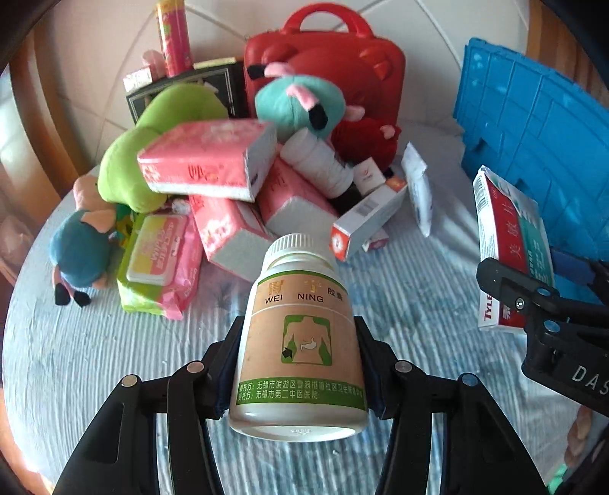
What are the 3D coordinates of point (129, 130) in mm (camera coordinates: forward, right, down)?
(204, -214, -163)

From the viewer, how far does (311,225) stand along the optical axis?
234 millimetres

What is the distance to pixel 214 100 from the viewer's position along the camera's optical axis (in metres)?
0.25

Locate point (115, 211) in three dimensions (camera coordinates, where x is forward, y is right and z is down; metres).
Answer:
(0.259, -0.270, -0.071)

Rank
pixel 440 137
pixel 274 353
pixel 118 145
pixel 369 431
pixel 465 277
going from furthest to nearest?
pixel 440 137
pixel 465 277
pixel 118 145
pixel 369 431
pixel 274 353

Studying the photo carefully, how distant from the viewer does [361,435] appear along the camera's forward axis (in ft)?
0.55

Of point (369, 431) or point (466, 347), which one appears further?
point (466, 347)

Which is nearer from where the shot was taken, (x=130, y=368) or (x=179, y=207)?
(x=130, y=368)

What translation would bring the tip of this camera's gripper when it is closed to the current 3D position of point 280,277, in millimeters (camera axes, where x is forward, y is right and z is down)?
(-29, -8, -27)

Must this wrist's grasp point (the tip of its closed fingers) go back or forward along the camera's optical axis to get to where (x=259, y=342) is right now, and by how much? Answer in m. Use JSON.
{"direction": "back", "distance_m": 0.050}

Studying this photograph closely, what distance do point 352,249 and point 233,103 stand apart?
1.382ft

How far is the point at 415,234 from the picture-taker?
11.74 inches

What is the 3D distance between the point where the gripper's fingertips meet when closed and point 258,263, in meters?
0.09

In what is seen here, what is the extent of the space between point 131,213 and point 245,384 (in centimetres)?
32.9

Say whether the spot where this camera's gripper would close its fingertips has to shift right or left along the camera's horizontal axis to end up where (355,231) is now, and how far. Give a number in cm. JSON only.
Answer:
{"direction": "right", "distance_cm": 5.4}

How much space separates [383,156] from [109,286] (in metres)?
0.45

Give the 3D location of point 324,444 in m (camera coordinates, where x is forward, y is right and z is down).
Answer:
(0.163, 0.022, 0.166)

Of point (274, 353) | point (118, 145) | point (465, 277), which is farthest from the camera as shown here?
point (465, 277)

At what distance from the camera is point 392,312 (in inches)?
9.31

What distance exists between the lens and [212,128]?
19.4 cm

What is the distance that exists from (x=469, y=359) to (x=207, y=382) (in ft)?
0.87

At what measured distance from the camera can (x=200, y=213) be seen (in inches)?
8.36

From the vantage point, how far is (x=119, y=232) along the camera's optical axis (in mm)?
260

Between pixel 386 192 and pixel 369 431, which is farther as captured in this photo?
pixel 386 192

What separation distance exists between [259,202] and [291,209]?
4.2 centimetres

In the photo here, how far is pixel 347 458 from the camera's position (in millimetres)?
153

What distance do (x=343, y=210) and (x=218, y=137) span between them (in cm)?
16.2
